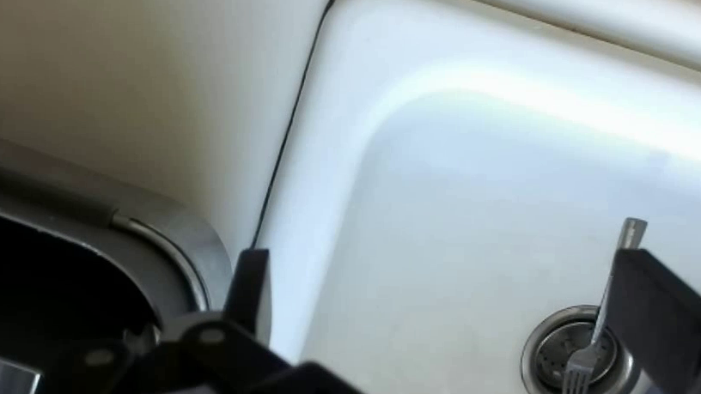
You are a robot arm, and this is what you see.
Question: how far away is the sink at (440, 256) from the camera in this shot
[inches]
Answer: Roughly 22.7 in from the viewpoint.

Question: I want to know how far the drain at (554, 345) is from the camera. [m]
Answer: That's 0.601 m.

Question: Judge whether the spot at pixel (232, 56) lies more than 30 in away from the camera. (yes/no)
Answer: no

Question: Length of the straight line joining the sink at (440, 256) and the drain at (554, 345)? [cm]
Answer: Best guess: 14.2 cm.

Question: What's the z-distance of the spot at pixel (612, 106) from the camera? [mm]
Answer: Its depth is about 358 mm.

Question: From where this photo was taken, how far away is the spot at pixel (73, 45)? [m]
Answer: 0.353 m from the camera.

